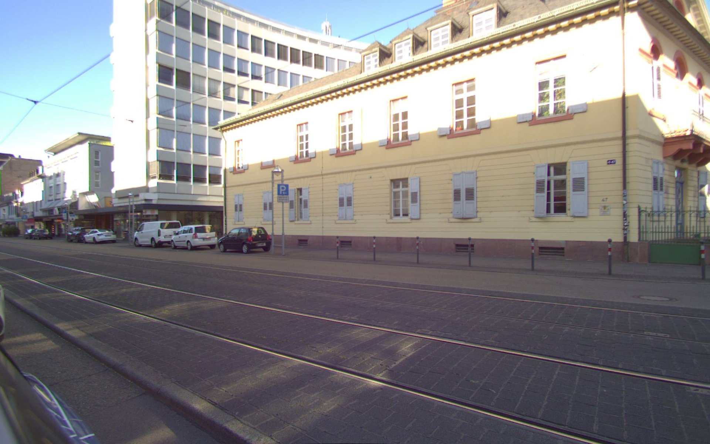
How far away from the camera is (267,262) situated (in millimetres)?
16191

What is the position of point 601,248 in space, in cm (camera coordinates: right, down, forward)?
(909, 96, 1330)

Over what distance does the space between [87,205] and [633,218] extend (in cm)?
6271

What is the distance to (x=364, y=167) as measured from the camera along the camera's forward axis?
65.9ft

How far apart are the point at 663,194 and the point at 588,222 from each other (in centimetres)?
311

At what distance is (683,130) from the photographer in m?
13.9

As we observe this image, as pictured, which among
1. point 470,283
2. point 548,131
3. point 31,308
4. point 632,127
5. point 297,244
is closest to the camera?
point 31,308

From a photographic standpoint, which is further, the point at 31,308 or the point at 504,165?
the point at 504,165

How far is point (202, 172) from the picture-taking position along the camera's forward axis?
40.9 meters

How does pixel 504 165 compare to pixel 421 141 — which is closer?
pixel 504 165

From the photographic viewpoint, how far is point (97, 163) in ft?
168

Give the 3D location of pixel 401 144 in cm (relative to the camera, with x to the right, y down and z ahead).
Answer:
(261, -374, 1858)

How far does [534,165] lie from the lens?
14719 mm

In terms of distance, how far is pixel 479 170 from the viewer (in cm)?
1612

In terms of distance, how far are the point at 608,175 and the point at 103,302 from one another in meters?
15.6

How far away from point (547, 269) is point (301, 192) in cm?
1589

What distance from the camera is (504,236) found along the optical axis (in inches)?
608

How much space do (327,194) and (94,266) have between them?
1203 cm

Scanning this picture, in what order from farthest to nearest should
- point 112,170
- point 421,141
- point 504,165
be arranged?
1. point 112,170
2. point 421,141
3. point 504,165

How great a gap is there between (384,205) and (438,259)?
4937mm

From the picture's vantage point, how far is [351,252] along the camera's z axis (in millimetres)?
19726

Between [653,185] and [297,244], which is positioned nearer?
[653,185]

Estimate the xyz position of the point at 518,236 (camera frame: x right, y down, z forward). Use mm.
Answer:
(6915, 640, 15121)
